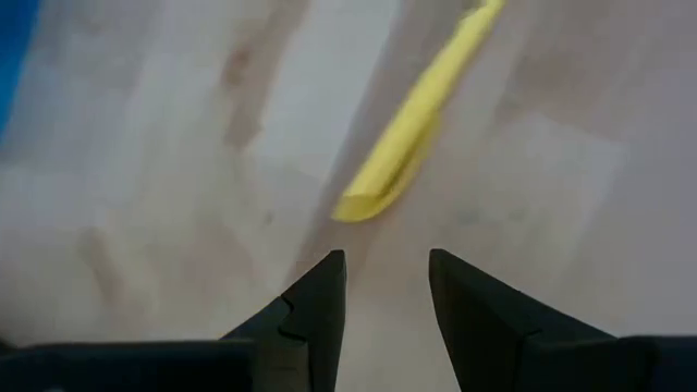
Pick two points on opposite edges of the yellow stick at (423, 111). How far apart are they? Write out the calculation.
Real span ≈ 1.6 cm
Edge pixels: (405, 100), (439, 122)
Span in the image = √((439 - 405)² + (122 - 100)²) = 40 px
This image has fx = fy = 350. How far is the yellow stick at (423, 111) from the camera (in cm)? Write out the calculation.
Distance from the camera = focal length × real span / span in the image = 350 × 1.6 / 40 = 14.0 cm
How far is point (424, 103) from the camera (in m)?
0.14
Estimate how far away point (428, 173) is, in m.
0.14
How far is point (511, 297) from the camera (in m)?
0.07
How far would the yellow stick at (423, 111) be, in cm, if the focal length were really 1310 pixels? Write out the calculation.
Distance from the camera = focal length × real span / span in the image = 1310 × 1.6 / 40 = 52.4 cm
